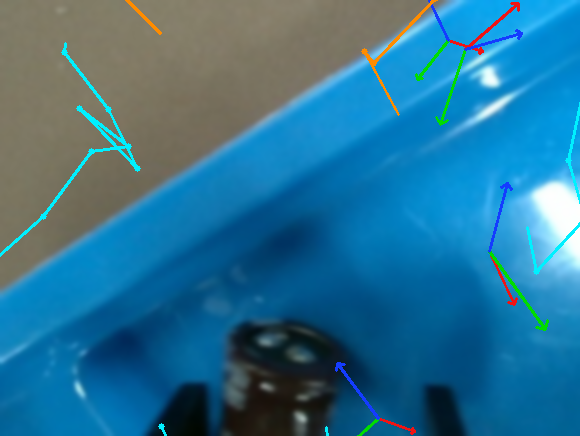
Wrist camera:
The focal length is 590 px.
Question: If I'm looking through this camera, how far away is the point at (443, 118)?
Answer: 13.5 centimetres.

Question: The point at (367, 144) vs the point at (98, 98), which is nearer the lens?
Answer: The point at (367, 144).

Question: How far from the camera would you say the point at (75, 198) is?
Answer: 16.2 centimetres.

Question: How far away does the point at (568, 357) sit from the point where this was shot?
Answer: 14.7 centimetres.

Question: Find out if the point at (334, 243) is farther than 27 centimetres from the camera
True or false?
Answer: False.

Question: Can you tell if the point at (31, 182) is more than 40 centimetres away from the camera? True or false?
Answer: False.

